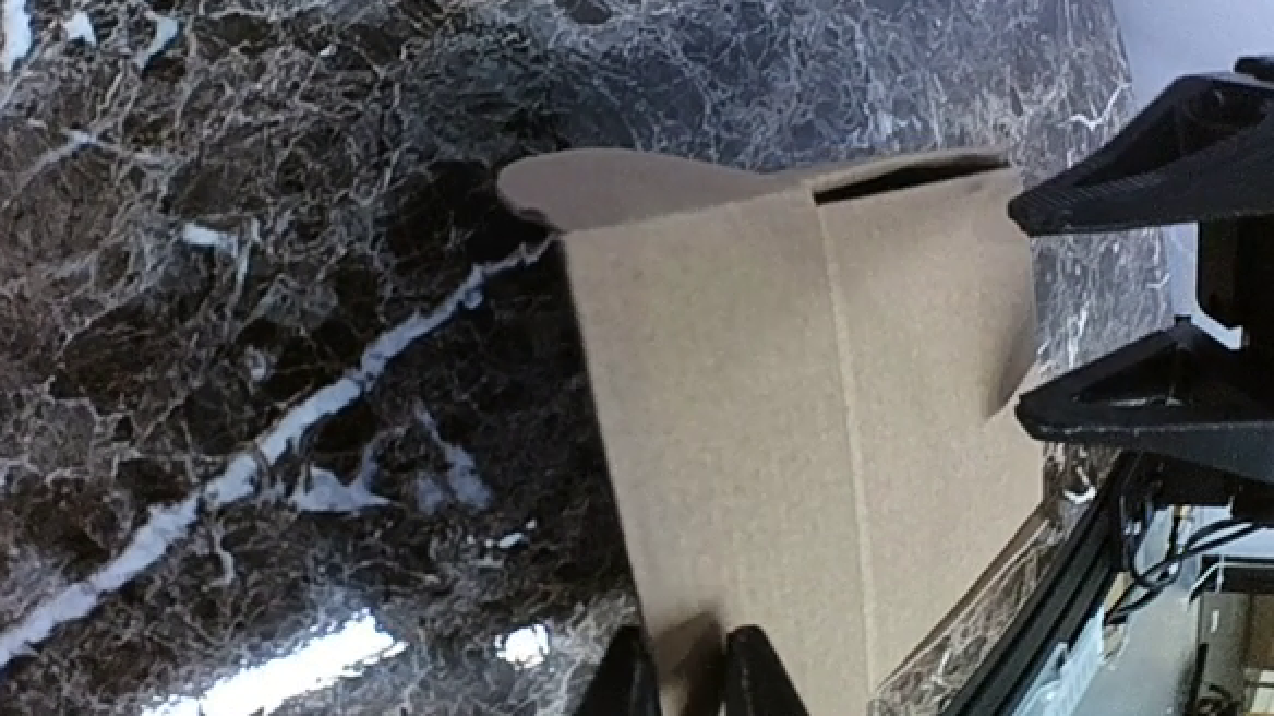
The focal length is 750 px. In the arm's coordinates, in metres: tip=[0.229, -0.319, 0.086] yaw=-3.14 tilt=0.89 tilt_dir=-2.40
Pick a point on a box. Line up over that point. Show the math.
Box: pixel (808, 339)
Spot straight below the gripper: (459, 551)
Gap right in the picture ≈ 0.023 m
Gap up in the picture ≈ 0.044 m
Picture right, in the arm's axes = (cos(yaw), sin(yaw)) = (cos(-3.14), sin(-3.14)) = (-1.000, -0.002)
Picture up, in the arm's axes = (-sin(yaw), cos(yaw)) = (0.002, -1.000)
Move = gap right · picture right + gap up · picture up = 0.023 · (-1.000, -0.002) + 0.044 · (0.002, -1.000) = (-0.023, -0.044) m
Target = tip + move = (0.229, -0.319) + (-0.023, -0.044) = (0.206, -0.363) m
Length of the move = √((-0.023)² + (-0.044)²) = 0.050 m
Lined up to begin with (within 0.02 m)? 0.050 ≥ 0.02, so no
